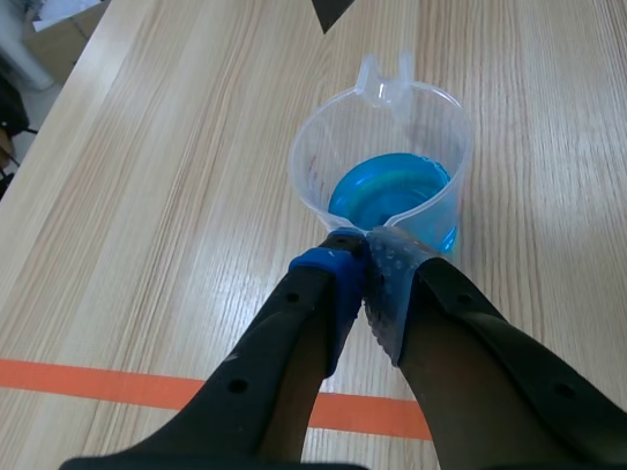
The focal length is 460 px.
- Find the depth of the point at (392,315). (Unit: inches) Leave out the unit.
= 4.0
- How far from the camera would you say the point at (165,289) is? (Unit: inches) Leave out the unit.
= 13.0
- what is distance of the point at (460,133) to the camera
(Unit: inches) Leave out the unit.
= 9.0
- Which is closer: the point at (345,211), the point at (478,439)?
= point at (478,439)
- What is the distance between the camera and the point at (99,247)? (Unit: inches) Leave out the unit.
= 14.7
